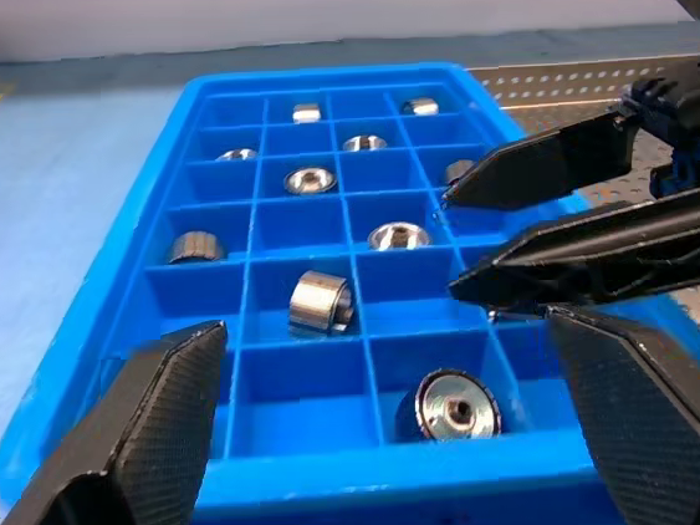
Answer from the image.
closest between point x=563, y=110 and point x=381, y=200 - point x=381, y=200
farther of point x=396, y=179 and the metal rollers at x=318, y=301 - point x=396, y=179
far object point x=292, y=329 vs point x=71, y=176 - point x=71, y=176
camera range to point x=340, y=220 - 28.0 cm
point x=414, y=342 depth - 19.6 cm
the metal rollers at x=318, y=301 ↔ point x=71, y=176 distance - 31.4 cm
